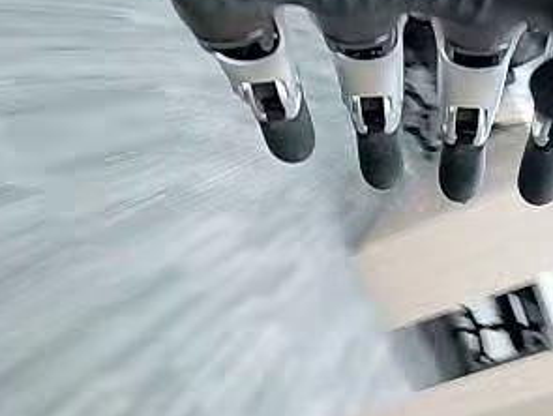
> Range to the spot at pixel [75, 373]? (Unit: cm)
Roughly 102.2 cm
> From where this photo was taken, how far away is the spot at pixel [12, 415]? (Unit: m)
Roughly 0.907 m
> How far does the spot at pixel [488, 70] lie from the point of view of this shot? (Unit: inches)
Roughly 5.9 in
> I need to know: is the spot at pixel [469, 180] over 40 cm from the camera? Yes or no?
No
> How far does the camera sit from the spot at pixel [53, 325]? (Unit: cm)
Roughly 103.8 cm
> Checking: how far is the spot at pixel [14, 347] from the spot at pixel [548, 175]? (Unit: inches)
Roughly 37.4 in
